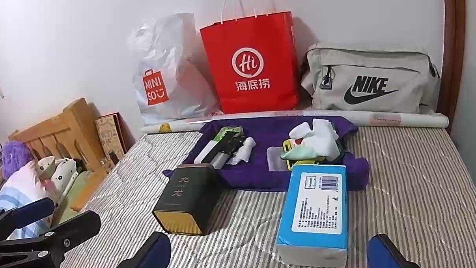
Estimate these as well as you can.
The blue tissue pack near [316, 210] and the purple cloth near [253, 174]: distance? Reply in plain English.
16 centimetres or so.
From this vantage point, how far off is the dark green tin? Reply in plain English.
The camera is 37 centimetres from the dark green tin.
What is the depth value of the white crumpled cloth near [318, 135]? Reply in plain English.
It's about 43 centimetres away.
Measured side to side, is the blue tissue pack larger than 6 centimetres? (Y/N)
Y
